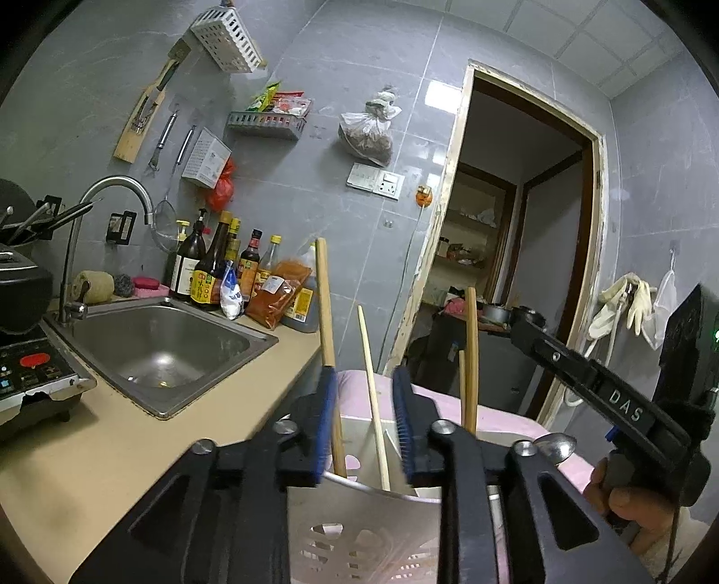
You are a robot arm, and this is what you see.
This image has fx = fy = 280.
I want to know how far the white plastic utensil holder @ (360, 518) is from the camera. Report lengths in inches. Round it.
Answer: 4 inches
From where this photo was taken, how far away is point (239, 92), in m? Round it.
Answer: 0.71 metres
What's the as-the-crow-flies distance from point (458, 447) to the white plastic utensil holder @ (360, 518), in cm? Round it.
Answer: 7 centimetres
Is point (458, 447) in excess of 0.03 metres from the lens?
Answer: Yes
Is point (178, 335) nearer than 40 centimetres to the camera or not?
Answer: No
